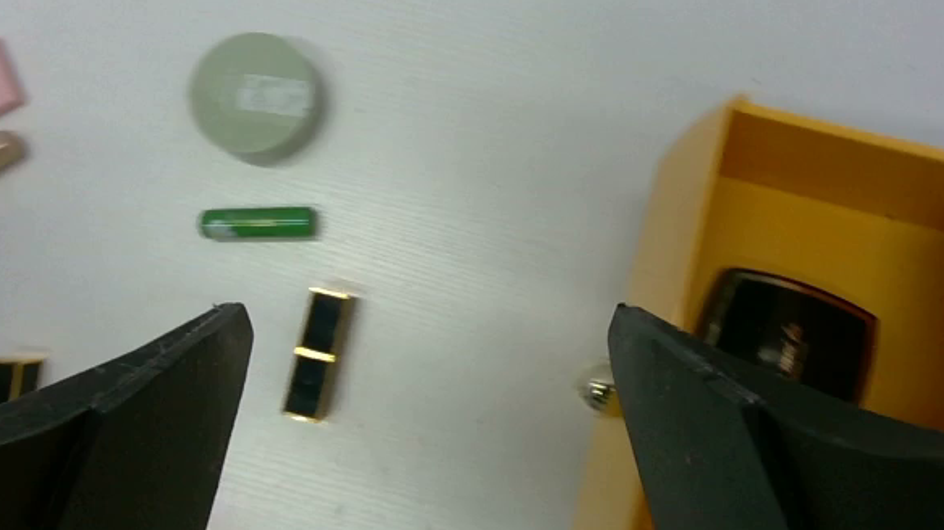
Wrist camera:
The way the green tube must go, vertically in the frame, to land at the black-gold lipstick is down.
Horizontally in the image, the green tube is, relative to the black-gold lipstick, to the right.
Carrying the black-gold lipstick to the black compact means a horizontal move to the right in the frame.
